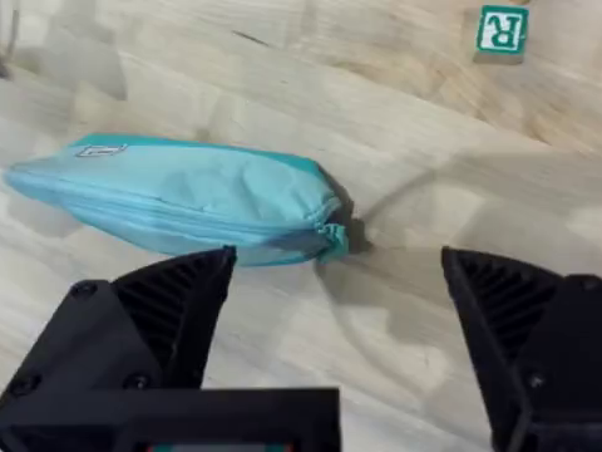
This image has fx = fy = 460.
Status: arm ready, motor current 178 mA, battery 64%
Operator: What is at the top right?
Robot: It's a small block with a green border and a letter R on it.
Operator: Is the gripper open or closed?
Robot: Open
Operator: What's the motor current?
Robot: 178 mA
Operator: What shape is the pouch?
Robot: It is long and rounded, tapering towards its left end.
Operator: what is distance of the spot at <459, 60> to the camera
[cm] Number only.
Robot: 32.1
Operator: Is distance camera to the spot at <523, 65> smaller than 20 cm? Write 1 for yes and 0 for no.
Robot: 0
Operator: I want to know how far the spot at <161, 177> is from the camera. [cm] Number only.
Robot: 30.4
Operator: From where this photo was taken, how far away is the green-bordered letter block near <503, 29> (cm)? Number only.
Robot: 28.3
